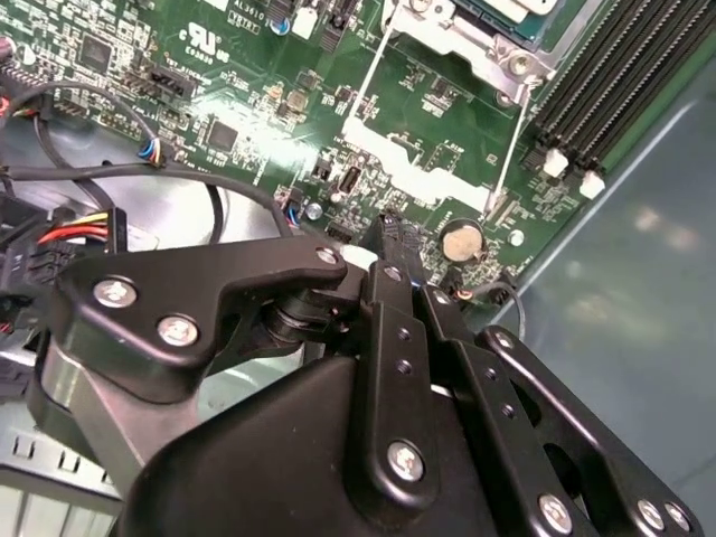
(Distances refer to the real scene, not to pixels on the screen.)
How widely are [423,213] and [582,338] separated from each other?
9.6 centimetres

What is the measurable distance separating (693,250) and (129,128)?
250mm

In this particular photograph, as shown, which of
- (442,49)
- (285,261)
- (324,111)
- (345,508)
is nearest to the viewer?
(345,508)

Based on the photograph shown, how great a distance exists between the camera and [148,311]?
0.236ft

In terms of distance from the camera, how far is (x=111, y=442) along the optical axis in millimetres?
65

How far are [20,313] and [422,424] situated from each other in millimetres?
141

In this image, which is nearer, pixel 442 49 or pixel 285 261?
pixel 285 261

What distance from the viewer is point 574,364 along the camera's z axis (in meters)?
0.21

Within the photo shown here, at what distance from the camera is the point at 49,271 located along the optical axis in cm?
13.3

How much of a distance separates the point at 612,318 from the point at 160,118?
0.738ft

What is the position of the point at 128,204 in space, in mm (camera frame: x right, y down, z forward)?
(-120, -32, 231)

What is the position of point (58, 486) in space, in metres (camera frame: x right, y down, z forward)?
(-0.134, 0.099, 0.197)

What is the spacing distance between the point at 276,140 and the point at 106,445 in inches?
6.13

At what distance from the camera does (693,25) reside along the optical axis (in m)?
0.17

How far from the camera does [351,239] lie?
22.3 cm

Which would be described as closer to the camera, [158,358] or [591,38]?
[158,358]

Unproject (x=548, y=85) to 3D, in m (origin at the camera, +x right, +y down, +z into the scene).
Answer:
(0.080, -0.074, 0.182)

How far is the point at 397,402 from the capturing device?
7.5cm

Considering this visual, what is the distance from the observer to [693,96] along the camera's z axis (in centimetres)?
17.8

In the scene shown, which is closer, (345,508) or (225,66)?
(345,508)

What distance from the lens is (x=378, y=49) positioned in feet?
0.56

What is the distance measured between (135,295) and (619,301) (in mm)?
204

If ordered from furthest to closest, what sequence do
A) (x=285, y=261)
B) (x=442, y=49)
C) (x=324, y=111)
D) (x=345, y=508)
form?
1. (x=324, y=111)
2. (x=442, y=49)
3. (x=285, y=261)
4. (x=345, y=508)
